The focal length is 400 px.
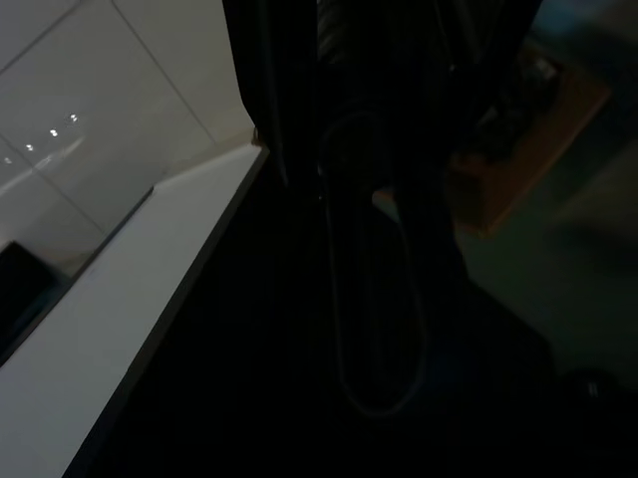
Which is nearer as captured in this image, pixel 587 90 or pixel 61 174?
pixel 587 90

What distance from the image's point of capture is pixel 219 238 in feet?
1.695

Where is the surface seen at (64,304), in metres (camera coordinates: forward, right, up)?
(0.675, -0.438, -0.101)

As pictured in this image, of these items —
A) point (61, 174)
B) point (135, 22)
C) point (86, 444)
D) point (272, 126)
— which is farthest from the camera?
point (61, 174)

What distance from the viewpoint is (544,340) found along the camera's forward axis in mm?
961

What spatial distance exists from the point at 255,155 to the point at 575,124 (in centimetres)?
48.9

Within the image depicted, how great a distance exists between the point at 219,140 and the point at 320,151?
0.793 metres

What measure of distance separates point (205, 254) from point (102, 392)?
0.190 meters

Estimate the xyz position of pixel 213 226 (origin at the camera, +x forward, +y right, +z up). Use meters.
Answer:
(0.550, -0.145, 0.027)

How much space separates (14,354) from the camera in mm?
613

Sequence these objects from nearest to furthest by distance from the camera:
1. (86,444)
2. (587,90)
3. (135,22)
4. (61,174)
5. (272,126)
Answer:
(272,126) → (86,444) → (587,90) → (135,22) → (61,174)

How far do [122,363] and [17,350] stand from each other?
359 millimetres

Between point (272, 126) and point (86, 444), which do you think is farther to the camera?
point (86, 444)

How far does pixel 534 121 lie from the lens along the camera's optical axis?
60.8 centimetres

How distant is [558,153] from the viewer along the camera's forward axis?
53.9 centimetres

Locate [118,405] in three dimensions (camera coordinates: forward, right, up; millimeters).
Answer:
(358, -183, -147)

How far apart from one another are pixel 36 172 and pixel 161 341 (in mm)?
804

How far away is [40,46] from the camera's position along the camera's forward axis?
0.753m

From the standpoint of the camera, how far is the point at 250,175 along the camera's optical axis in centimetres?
63.7

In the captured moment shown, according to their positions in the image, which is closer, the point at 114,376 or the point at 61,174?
the point at 114,376

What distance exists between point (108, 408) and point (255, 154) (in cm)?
47.5

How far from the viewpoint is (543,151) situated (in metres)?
0.569

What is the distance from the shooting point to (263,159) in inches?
26.39
